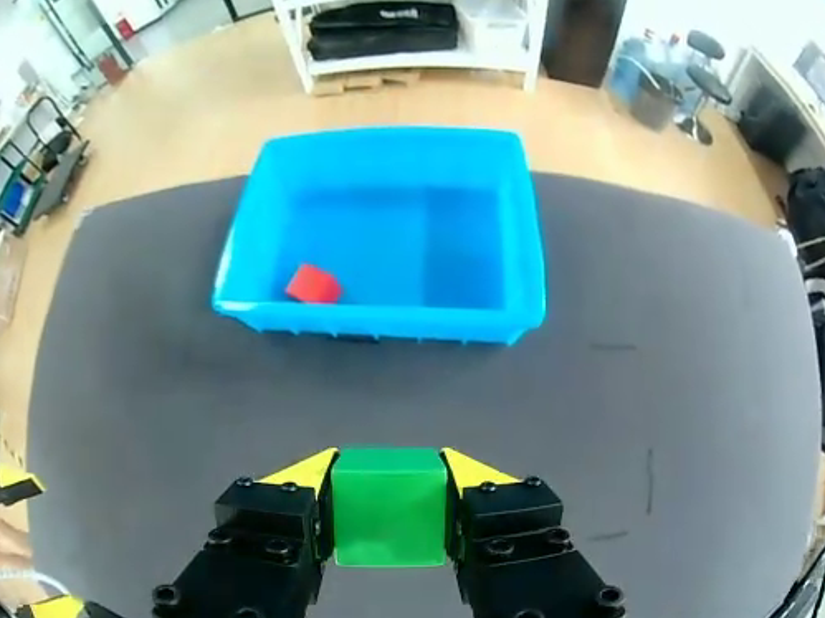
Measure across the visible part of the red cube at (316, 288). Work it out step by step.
Physical size ≈ 4.0 cm
Edges: (293, 277), (337, 299)
Size in the image = √((337 − 293)² + (299 − 277)²) = 49 px
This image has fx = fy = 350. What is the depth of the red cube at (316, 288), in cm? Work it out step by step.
Depth = focal length × physical size / size in the image = 350 × 4.0 / 49 = 28.6 cm
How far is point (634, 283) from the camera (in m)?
0.27
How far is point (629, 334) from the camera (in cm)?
26.0
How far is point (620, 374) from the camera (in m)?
0.25
